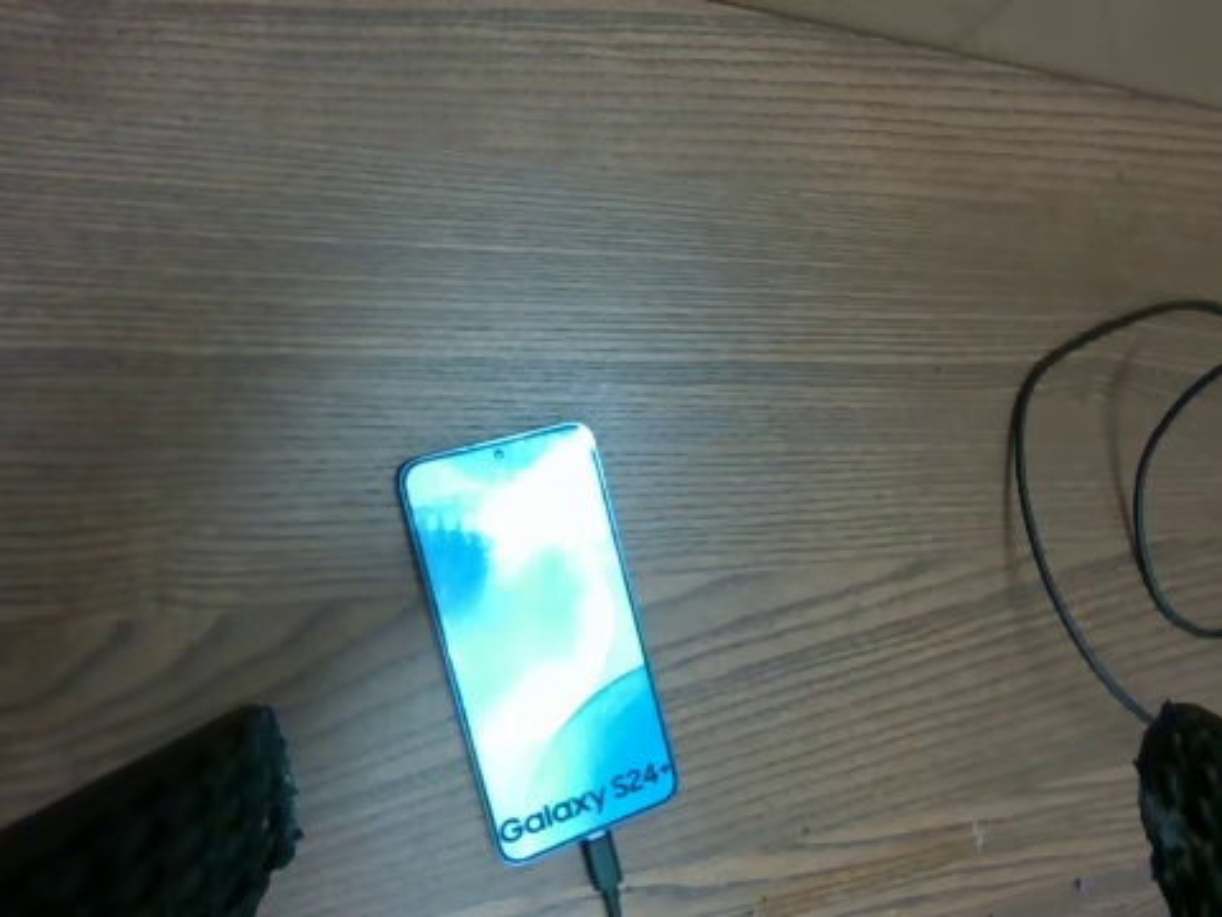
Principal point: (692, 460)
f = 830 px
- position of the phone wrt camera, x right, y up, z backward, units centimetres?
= (-6.8, -2.0, -31.5)
